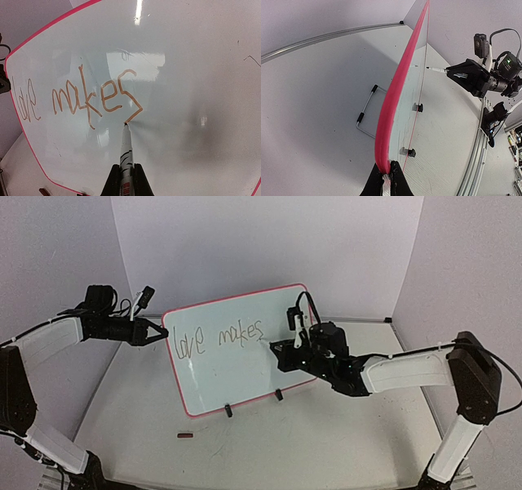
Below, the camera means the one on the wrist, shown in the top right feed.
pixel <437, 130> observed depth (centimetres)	44.8
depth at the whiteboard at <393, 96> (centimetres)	6.1
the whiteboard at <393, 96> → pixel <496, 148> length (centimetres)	83.1
